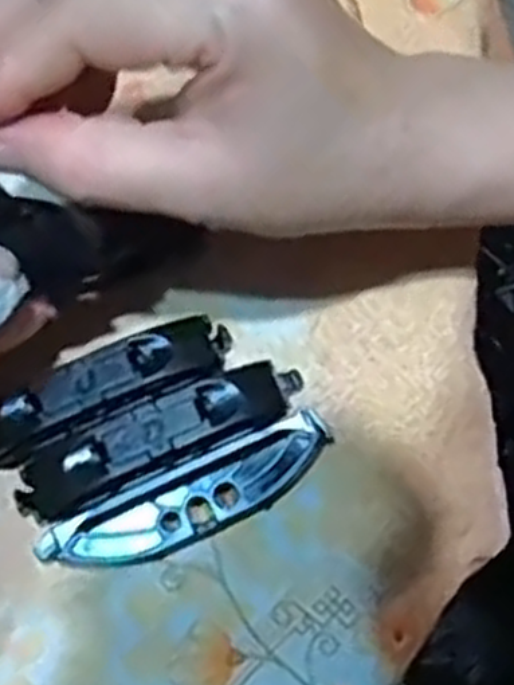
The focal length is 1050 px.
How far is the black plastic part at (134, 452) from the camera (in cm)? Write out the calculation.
Edge pixels: (17, 502), (283, 379)
True span ≈ 8.1 cm
Span in pixels = √((283 - 17)² + (502 - 379)²) = 293 px
Distance from the camera = focal length × true span / span in pixels = 1050 × 8.1 / 293 = 29.0 cm
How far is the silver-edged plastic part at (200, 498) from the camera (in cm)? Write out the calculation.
Edge pixels: (43, 562), (327, 431)
True span ≈ 8.5 cm
Span in pixels = √((327 - 43)² + (562 - 431)²) = 313 px
Distance from the camera = focal length × true span / span in pixels = 1050 × 8.5 / 313 = 28.5 cm
